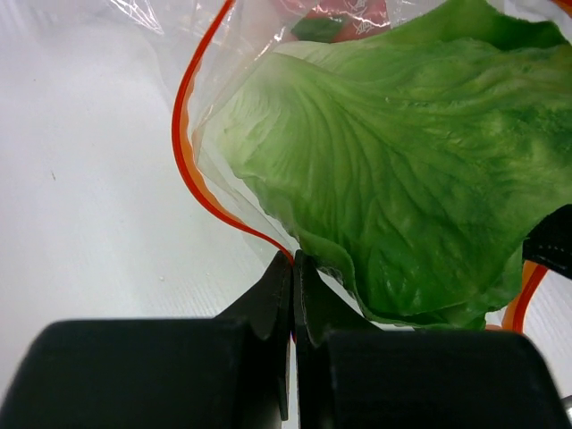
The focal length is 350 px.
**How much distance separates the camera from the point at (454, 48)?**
From where the picture was taken, the point at (454, 48) is about 0.114 meters away.

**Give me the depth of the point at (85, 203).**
From where the picture was taken, the point at (85, 203) is about 0.253 meters away.

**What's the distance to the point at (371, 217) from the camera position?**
The camera's distance to the point at (371, 217) comes out to 0.116 meters.

